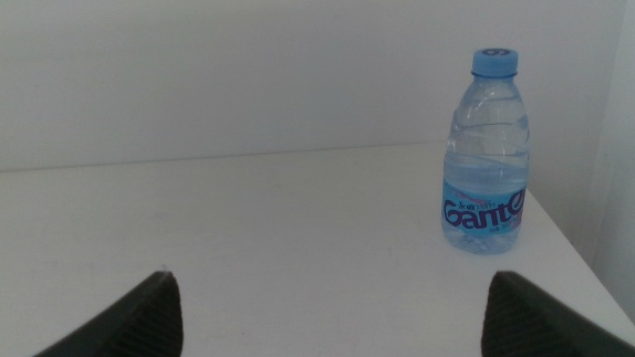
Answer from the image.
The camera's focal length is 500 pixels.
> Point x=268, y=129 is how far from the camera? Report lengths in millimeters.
607 millimeters.
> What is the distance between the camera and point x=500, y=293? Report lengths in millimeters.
110 millimeters.
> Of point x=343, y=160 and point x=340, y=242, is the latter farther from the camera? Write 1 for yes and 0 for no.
0
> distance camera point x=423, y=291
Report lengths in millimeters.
378 millimeters.
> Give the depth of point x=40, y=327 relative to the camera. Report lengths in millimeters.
367 millimeters.
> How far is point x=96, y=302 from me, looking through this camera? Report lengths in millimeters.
388 millimeters.
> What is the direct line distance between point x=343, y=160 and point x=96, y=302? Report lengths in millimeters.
314 millimeters.
